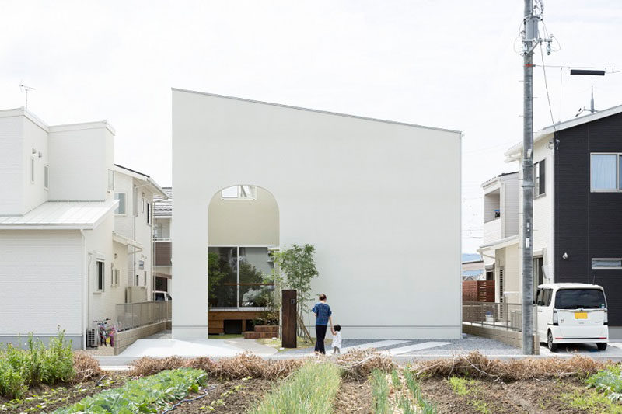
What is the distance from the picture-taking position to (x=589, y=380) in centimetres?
1234

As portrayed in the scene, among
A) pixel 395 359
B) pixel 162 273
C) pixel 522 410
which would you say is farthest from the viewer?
pixel 162 273

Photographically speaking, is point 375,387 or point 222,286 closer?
point 375,387

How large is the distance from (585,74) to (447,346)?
8.17 meters

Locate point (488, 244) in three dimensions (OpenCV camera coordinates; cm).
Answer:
(724, 152, 3375)

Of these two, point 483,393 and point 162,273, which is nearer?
point 483,393

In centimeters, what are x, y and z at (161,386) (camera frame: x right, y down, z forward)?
(-194, 233, 1076)

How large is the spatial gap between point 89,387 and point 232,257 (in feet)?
44.6

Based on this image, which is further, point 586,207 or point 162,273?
point 162,273

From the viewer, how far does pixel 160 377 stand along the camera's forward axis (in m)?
11.7

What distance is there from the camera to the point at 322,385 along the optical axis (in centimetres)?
1047

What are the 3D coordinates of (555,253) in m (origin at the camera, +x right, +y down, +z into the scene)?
(7.15, 1.36, 24.23)

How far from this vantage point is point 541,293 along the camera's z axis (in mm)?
22125

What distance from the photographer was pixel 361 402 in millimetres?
11086

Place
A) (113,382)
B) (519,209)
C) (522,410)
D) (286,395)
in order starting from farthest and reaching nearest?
1. (519,209)
2. (113,382)
3. (522,410)
4. (286,395)

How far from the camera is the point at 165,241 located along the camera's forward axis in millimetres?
43188

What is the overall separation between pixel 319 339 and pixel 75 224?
7.45m

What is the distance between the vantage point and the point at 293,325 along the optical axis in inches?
826

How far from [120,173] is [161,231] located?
1506 centimetres

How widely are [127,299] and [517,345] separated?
14.3 metres

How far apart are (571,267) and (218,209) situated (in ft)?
35.6

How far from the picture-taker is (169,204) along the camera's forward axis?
43.7m

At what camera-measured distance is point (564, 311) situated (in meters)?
20.5
